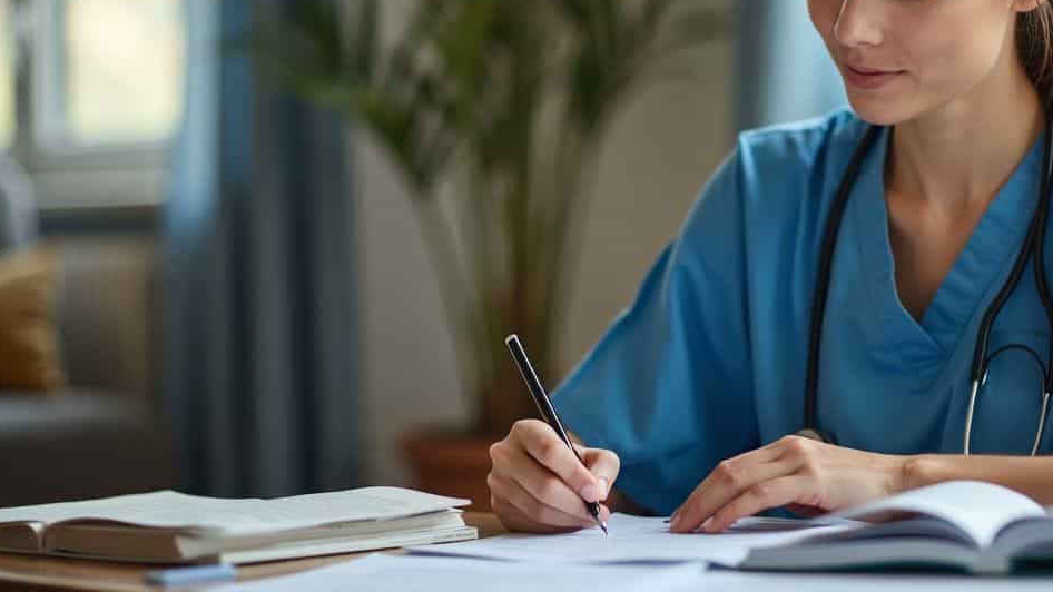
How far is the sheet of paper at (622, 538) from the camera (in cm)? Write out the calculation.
Edge pixels: (412, 552), (834, 528)
Real span ≈ 27.8 cm
Span in the image = √((834 − 412)² + (552 − 528)²) = 423 px
Focal length ≈ 1580 px
Distance from the camera = focal length × real span / span in the image = 1580 × 27.8 / 423 = 103.8 cm
